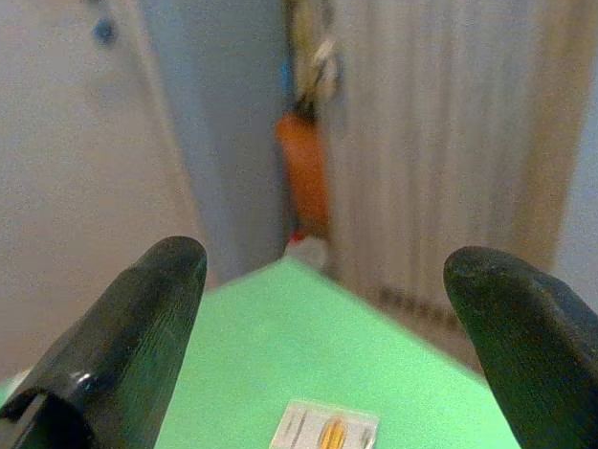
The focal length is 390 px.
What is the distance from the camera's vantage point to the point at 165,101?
881 millimetres

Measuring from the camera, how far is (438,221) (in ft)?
2.610

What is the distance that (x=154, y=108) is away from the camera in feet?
2.863

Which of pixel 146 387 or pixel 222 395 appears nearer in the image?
pixel 146 387

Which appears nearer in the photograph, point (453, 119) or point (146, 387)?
point (146, 387)

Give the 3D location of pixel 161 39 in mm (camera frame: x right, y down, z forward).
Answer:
(-302, -405, 849)

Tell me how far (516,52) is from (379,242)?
480 millimetres

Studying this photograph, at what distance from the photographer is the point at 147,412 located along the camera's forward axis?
6.8 centimetres

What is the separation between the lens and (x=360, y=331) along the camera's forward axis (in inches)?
16.54

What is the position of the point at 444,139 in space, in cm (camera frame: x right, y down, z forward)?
(26.8, -15.6, 71.2)

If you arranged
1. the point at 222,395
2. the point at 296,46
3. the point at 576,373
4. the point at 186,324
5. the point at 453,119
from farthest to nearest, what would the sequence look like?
the point at 296,46
the point at 453,119
the point at 222,395
the point at 186,324
the point at 576,373

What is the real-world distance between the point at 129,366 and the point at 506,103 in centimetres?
69.4

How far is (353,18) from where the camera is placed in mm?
735

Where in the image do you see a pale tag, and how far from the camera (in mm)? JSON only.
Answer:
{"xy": [323, 431], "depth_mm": 318}

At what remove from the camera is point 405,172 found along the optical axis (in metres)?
0.803

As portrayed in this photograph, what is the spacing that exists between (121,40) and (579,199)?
86.2cm

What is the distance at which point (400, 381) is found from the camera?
13.89 inches

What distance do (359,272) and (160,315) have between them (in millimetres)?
969
